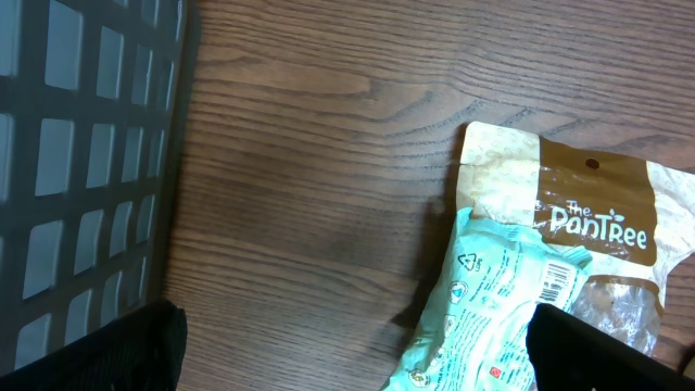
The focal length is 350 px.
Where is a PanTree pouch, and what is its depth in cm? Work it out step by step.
Location: (604, 201)
Endpoints: (457, 196), (674, 265)
Span in pixels = √((674 − 457)² + (265 − 196)²) = 228 px
Physical span ≈ 12.9 cm
Distance from the camera = focal length × physical span ÷ span in pixels = 350 × 12.9 ÷ 228 = 19.8 cm
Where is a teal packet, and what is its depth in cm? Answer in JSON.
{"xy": [505, 273], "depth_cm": 18.0}
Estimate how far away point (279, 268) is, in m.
0.244
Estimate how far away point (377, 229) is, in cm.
23.6
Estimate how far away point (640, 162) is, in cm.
21.2
